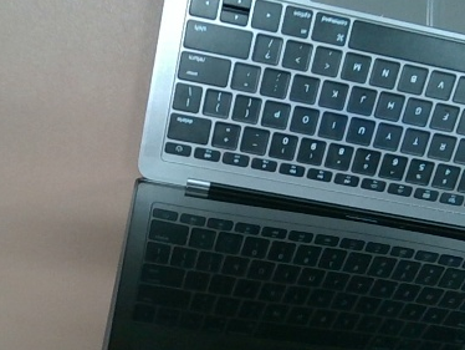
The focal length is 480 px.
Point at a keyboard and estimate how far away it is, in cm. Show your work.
Position in the image: (297, 91)
Endpoints: (358, 190), (387, 27)
Span in pixels = sqrt((387 - 358)**2 + (190 - 27)**2) = 166 px
Physical span ~ 10.1 cm
Depth = focal length * physical span / span in pixels = 480 * 10.1 / 166 = 29.2 cm
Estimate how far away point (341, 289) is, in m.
0.225
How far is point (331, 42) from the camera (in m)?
0.293
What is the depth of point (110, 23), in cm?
29.0
